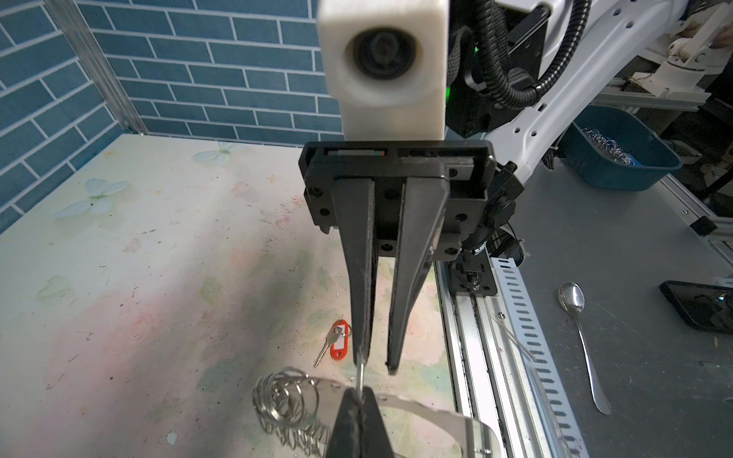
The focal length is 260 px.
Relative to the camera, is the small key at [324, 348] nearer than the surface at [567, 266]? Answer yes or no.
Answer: yes
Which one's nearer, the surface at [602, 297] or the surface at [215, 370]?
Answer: the surface at [215, 370]
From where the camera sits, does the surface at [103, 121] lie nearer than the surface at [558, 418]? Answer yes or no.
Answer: no
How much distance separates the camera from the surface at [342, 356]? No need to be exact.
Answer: around 32 centimetres
